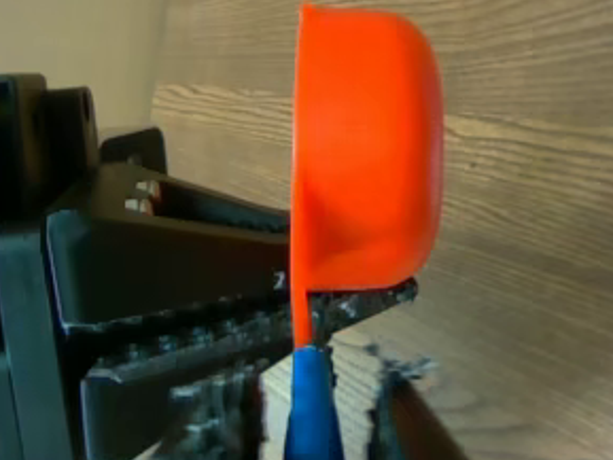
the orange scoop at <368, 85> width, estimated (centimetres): 3.0
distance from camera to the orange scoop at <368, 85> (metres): 0.132
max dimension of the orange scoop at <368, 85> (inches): 2.2
